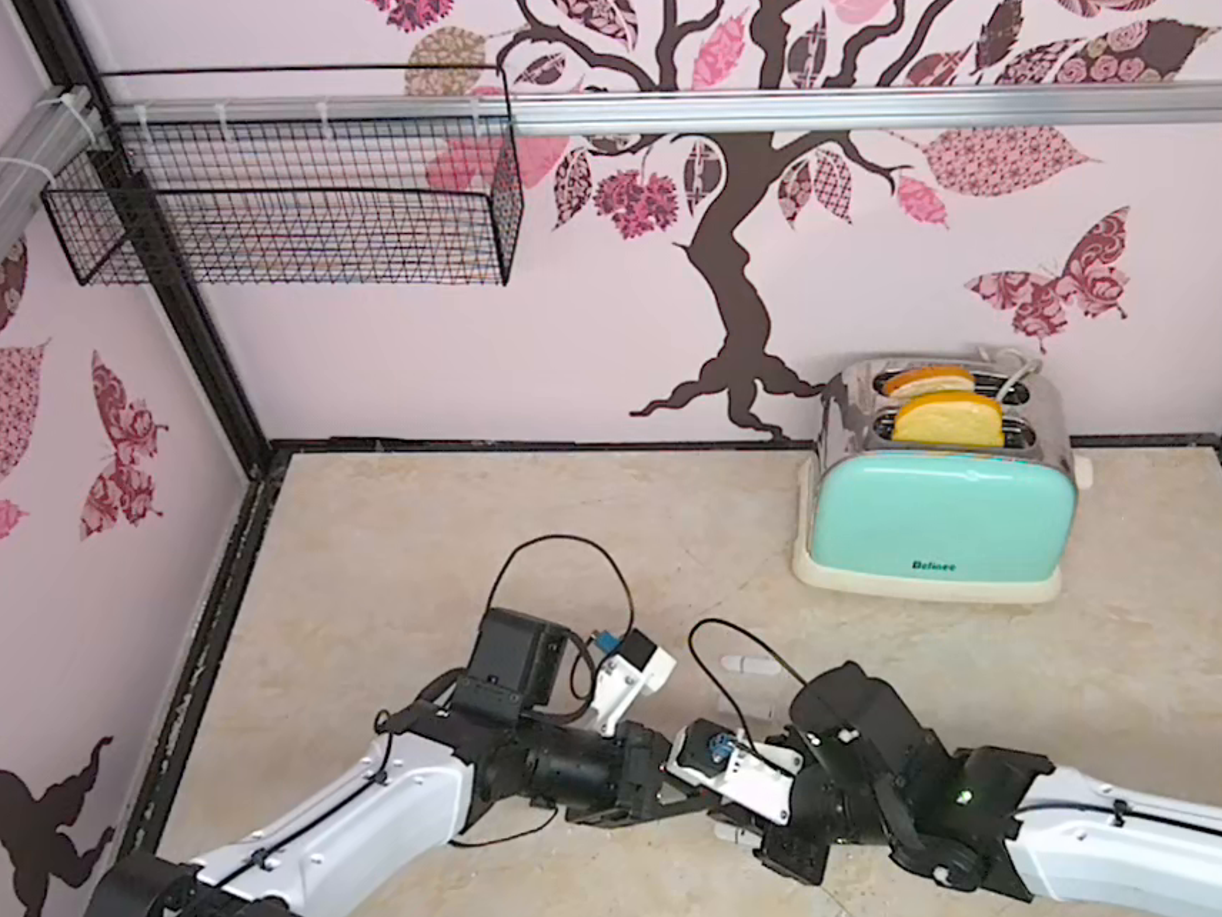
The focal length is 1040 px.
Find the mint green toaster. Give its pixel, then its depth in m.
(928, 483), 0.971 m
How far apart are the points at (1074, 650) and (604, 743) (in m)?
0.536
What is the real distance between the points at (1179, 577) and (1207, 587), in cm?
3.3
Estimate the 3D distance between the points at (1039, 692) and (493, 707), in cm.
57.9
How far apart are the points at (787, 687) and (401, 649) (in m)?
0.404
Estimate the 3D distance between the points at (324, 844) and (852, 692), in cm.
31.8
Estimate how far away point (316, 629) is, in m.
1.069
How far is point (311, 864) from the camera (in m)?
0.499
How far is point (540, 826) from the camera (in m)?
0.745
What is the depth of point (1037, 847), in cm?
57.2
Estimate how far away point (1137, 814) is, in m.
0.549
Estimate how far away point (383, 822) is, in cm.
55.4
